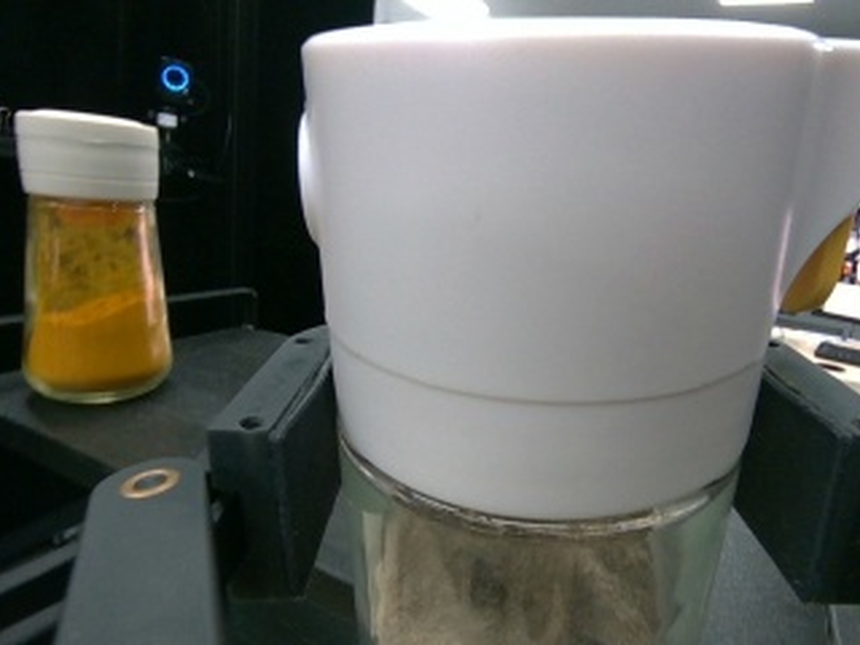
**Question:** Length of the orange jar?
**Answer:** About 0.13 metres, I think.

